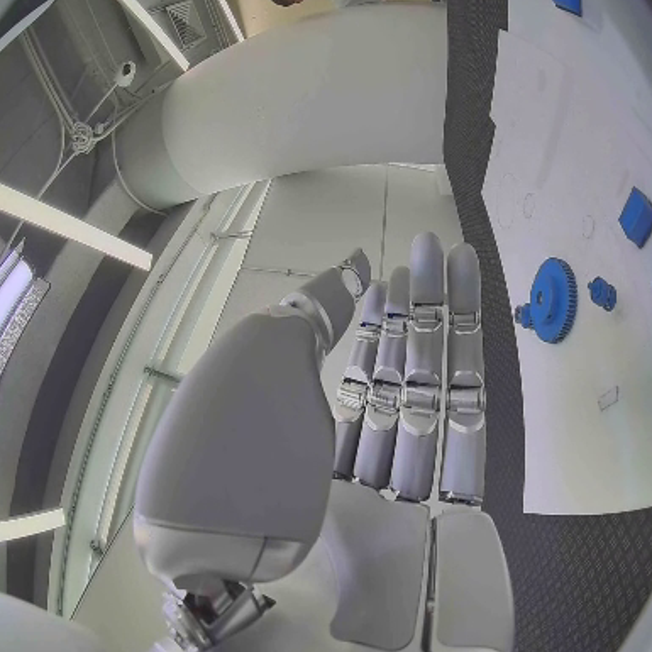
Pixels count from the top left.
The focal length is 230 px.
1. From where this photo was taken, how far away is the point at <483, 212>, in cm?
32.0 centimetres
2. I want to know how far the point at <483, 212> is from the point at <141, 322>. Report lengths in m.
1.886 metres
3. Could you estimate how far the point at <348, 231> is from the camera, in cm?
136.7 centimetres
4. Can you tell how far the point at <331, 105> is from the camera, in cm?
98.0 centimetres
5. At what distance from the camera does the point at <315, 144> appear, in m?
1.187 metres
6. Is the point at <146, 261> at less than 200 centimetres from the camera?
yes
